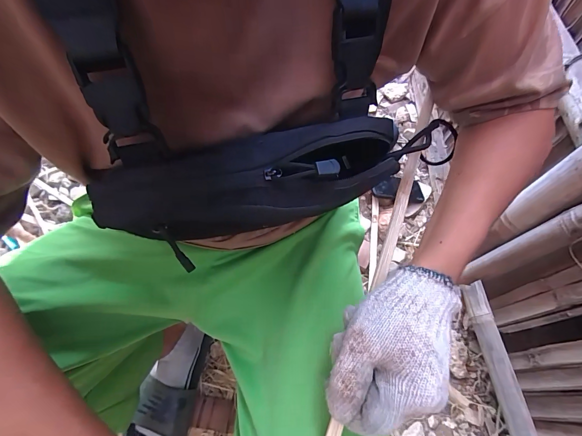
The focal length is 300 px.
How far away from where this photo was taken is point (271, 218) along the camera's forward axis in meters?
0.241

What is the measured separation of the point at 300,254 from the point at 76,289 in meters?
0.256

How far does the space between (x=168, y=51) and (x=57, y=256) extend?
0.934ft

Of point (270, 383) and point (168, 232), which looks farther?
point (270, 383)

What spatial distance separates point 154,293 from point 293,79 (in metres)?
0.293

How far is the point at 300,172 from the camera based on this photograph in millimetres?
220

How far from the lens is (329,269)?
0.384 meters

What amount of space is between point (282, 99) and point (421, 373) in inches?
9.19

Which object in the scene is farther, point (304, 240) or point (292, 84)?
point (304, 240)

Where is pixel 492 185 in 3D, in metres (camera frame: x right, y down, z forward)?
(0.186, -0.030, 0.280)

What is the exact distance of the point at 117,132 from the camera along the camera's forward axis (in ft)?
0.638

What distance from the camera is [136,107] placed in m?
0.189

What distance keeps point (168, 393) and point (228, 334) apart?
0.950 feet

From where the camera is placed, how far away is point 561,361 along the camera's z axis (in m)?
0.533

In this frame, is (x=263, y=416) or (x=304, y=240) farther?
(x=304, y=240)

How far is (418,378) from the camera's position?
219 millimetres

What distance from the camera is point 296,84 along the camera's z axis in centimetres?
23.8

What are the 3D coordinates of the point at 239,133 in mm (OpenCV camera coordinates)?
(-44, -73, 261)

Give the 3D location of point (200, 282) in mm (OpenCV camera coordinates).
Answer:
(-117, 84, 394)

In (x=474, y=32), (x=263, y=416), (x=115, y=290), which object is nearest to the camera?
(x=474, y=32)

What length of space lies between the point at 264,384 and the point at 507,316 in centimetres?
58.0

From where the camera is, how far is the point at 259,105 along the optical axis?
0.247m

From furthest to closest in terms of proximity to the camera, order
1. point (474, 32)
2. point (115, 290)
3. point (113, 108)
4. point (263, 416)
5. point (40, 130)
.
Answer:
point (115, 290) > point (263, 416) > point (474, 32) > point (40, 130) > point (113, 108)
